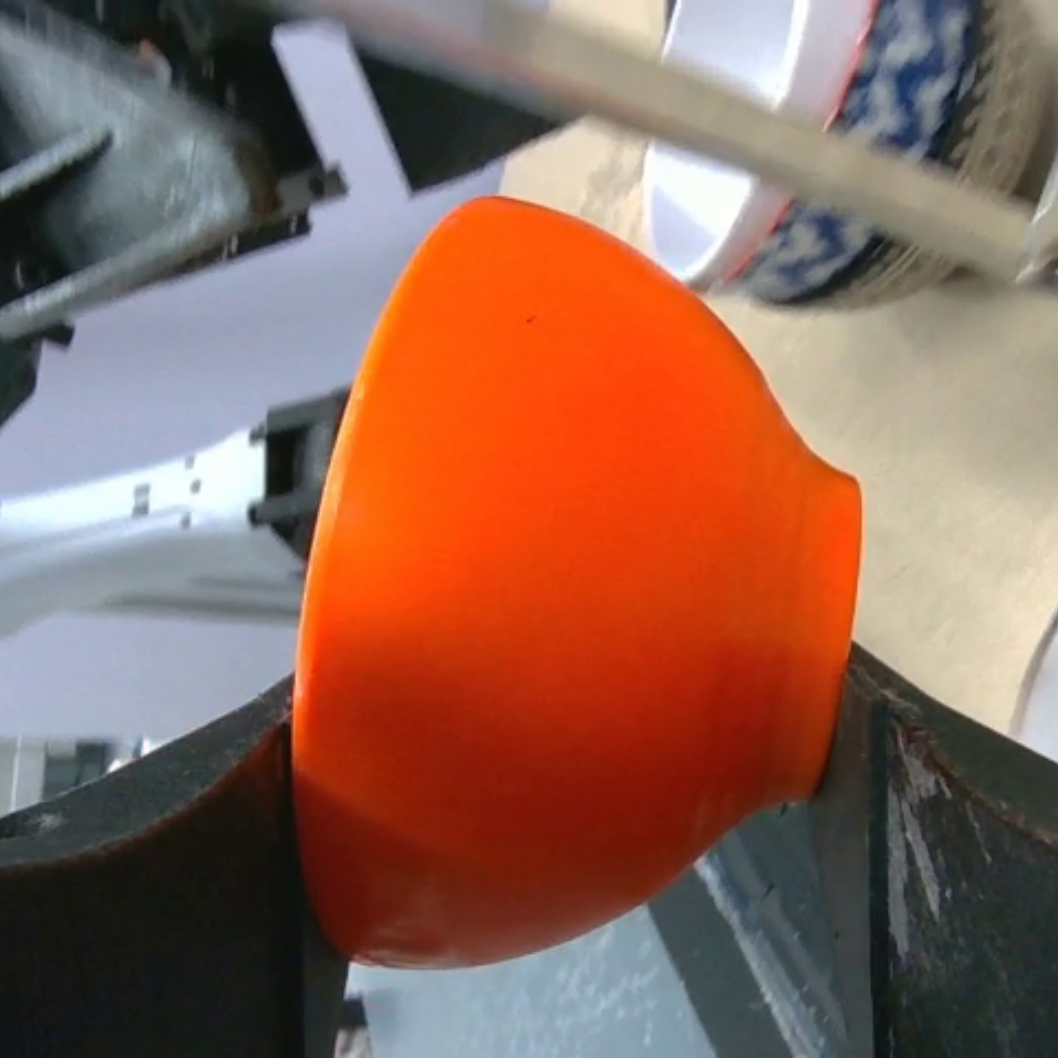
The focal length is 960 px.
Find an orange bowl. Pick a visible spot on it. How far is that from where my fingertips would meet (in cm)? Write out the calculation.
Where the fingertips would meet: at (591, 643), depth ~ 15.0 cm
Orange bowl: at (580, 583), depth ~ 9.7 cm
Forward = object depth - fingertip depth = 9.7 - 15.0 = -5.3 cm
Right of the fingertips ~ 0.0 cm
Down from the fingertips ~ -1.1 cm
Straight-line distance = sqrt(forward**2 + right**2 + down**2) = sqrt((-5.3)**2 + 0.0**2 + (-1.1)**2) = 5.4 cm
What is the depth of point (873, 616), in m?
0.319
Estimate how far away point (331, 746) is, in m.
0.093
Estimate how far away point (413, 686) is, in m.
0.093
